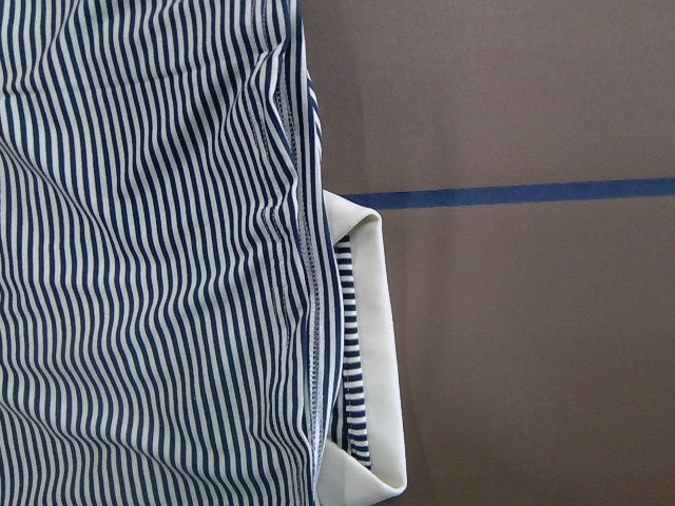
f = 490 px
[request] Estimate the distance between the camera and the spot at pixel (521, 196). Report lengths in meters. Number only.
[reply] 0.273
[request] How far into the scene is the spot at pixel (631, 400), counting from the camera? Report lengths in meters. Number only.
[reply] 0.273
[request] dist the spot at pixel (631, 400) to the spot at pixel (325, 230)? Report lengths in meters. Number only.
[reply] 0.197
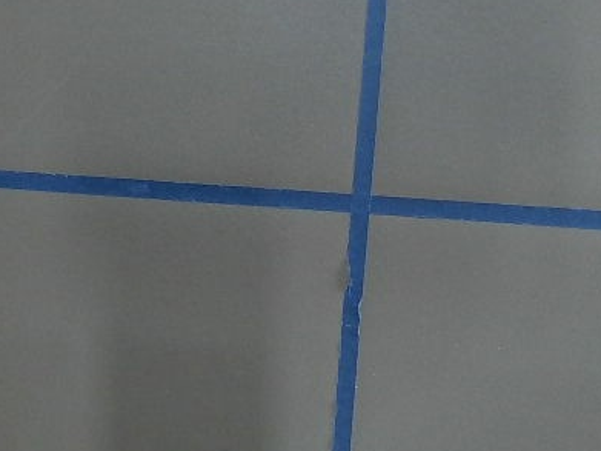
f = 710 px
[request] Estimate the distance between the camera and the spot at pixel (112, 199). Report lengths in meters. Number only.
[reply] 0.393
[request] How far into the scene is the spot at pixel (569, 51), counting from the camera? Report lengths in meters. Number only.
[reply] 0.381
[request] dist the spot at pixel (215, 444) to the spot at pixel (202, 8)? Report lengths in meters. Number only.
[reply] 0.237
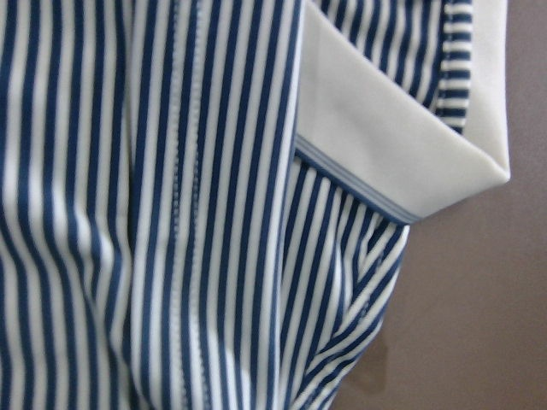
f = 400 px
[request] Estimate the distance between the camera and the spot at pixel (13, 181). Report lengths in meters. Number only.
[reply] 0.115
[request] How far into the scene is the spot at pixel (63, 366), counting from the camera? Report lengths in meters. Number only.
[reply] 0.128
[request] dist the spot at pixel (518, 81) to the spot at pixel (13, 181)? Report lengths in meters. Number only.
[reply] 0.187
